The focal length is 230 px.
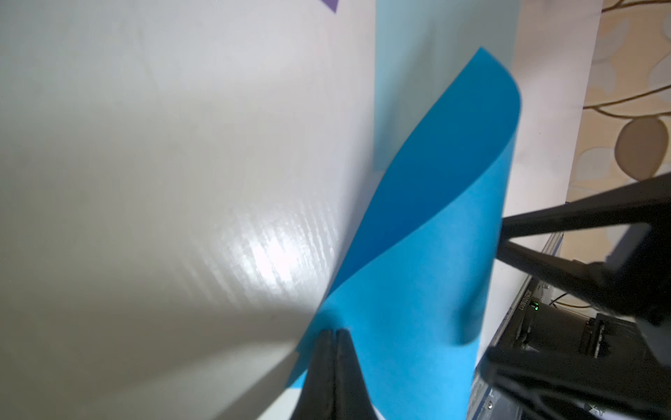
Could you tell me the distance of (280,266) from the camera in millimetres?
79

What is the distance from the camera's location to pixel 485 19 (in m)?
0.127

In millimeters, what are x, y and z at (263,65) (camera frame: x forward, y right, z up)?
(61, -19, 35)

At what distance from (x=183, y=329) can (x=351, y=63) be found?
3.55 inches

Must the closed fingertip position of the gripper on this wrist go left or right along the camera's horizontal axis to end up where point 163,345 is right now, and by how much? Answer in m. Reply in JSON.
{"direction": "left", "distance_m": 0.045}

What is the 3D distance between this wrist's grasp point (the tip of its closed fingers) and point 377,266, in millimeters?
33

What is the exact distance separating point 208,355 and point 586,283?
0.191m

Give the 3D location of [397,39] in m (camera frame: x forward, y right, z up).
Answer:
(0.089, 0.024, 0.060)

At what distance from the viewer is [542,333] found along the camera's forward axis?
33.1cm

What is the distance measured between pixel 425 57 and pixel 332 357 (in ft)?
0.381

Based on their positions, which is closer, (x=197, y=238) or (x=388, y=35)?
(x=197, y=238)

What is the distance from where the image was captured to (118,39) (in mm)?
45

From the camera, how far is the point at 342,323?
100mm

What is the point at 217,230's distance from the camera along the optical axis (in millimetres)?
63

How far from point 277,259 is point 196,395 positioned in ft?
0.140

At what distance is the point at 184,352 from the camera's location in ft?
0.212

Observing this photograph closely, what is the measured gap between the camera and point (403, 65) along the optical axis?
0.306ft

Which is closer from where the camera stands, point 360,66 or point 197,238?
point 197,238

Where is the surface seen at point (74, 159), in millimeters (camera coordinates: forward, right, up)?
(44, -49, 9)

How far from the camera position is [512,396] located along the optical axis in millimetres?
115

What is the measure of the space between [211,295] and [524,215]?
0.162 metres

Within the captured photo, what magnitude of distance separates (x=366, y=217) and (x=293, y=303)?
0.043 m

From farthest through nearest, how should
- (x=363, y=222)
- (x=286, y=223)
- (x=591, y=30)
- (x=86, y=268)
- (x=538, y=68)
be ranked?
(x=591, y=30) > (x=538, y=68) > (x=363, y=222) > (x=286, y=223) > (x=86, y=268)

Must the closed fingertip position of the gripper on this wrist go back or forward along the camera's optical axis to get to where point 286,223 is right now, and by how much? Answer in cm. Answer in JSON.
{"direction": "back", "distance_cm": 1.9}

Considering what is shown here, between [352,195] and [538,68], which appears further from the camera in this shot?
[538,68]

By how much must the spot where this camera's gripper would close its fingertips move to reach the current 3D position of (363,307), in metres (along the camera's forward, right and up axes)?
(0.007, 0.012, 0.010)

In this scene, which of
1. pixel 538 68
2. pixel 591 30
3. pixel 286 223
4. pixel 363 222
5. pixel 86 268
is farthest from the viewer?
pixel 591 30
